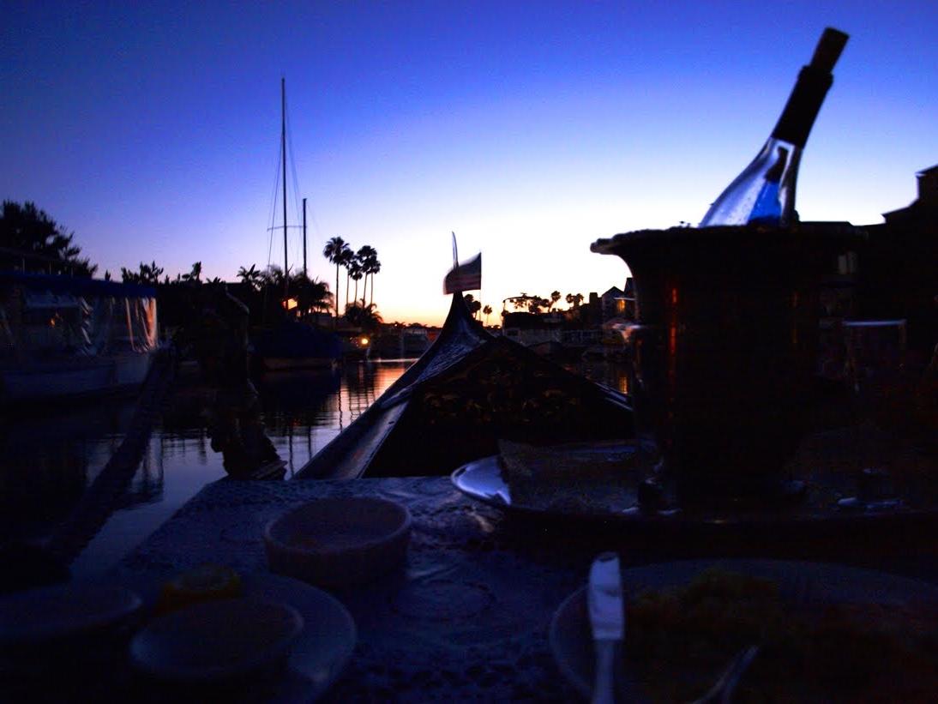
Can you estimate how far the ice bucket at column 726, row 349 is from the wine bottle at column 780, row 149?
18.4cm
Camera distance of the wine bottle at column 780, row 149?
69.8cm
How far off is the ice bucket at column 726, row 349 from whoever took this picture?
63.4cm
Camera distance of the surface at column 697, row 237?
63.3cm
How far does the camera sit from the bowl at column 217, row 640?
47.8cm
